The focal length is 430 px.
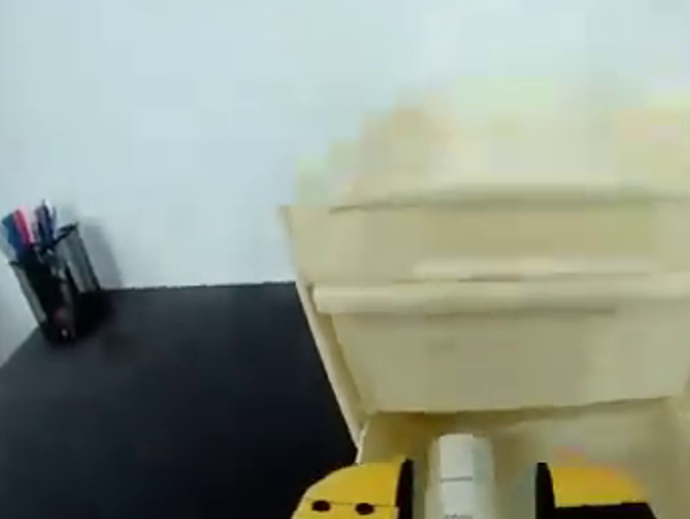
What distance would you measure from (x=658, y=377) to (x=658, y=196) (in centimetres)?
7.3

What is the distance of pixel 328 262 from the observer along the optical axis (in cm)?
12.4

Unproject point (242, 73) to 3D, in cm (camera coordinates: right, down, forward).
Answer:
(-8.8, -14.3, 30.8)

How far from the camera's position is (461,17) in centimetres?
24.8

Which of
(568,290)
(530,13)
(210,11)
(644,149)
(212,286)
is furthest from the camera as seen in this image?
(212,286)

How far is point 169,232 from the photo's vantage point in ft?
1.322

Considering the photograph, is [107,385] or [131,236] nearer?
[107,385]

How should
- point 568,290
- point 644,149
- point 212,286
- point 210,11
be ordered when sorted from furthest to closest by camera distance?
point 212,286
point 210,11
point 644,149
point 568,290

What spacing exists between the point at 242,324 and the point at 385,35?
0.246 metres

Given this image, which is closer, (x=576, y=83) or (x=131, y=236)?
(x=576, y=83)

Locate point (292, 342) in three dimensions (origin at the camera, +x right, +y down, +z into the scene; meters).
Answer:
(-0.040, 0.060, 0.310)

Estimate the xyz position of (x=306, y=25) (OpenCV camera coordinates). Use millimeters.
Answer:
(-38, -168, 277)

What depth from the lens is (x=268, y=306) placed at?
14.28 inches

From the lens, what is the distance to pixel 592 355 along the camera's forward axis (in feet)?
0.388

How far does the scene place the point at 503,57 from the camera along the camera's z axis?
253mm

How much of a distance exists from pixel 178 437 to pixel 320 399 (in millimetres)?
100

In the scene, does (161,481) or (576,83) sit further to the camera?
(576,83)

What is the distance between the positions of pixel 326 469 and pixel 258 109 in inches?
10.17

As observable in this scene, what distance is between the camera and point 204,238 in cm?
39.5

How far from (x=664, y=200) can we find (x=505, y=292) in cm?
5.2

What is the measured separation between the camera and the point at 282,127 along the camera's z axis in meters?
0.322

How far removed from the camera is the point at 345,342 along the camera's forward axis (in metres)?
0.139
